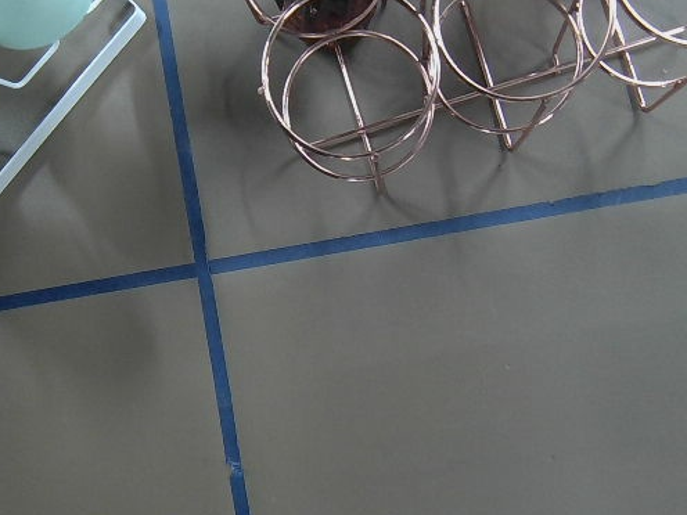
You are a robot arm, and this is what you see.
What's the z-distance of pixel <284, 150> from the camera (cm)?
43.4 cm
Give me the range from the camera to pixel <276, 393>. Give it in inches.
16.7 in
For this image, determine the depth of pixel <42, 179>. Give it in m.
0.448 m
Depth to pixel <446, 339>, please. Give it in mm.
417 mm
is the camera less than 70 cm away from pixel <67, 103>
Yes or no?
yes
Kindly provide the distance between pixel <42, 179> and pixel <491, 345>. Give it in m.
0.323 m
